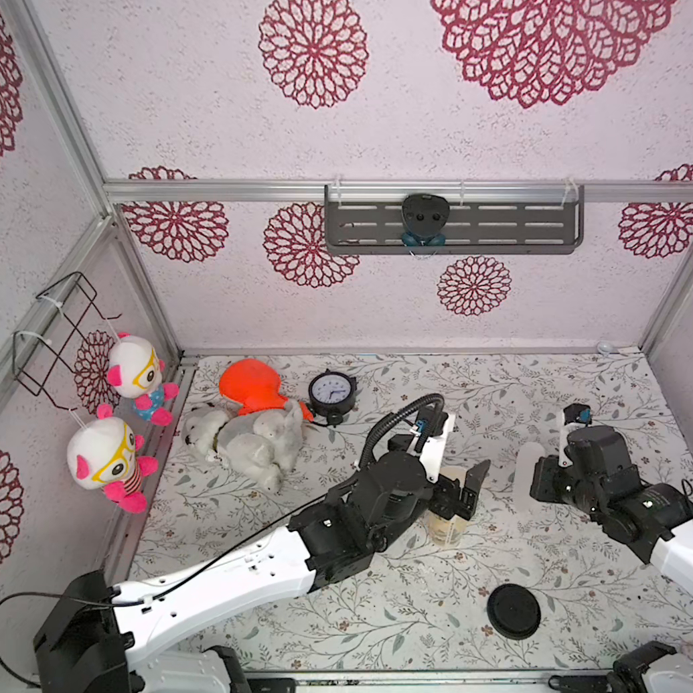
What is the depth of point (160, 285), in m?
1.123
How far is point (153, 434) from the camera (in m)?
1.140
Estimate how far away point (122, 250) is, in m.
1.016
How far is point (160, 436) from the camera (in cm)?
111.1
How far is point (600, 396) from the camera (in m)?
1.160
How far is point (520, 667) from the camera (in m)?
0.790
